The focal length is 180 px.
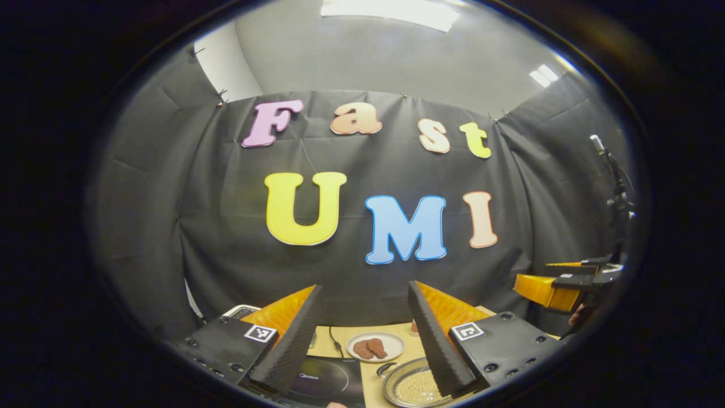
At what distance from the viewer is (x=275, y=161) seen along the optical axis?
30.16 inches

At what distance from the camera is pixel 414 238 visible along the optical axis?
0.71 m

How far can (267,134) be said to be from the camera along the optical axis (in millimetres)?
821

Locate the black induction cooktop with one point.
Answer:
[325, 379]

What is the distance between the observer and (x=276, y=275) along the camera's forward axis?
63.9cm

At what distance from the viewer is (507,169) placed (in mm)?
833

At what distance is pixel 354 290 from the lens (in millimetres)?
654

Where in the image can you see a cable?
(336, 344)

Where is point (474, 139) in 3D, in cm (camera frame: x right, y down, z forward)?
(74.0, -49.5, 94.6)

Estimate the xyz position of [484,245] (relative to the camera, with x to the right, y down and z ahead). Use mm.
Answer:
(574, 211, 691)

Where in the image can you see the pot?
[413, 388]

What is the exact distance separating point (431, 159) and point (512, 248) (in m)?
0.70

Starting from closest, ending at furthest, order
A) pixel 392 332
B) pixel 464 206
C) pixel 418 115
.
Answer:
1. pixel 392 332
2. pixel 464 206
3. pixel 418 115

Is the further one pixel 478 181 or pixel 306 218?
pixel 478 181

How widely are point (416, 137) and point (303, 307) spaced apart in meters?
1.00

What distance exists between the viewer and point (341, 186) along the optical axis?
2.489 feet

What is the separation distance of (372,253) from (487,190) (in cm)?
71.7

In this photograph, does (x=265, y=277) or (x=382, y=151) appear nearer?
(x=265, y=277)

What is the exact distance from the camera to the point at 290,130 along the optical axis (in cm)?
85.2

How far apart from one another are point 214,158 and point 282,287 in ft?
2.75
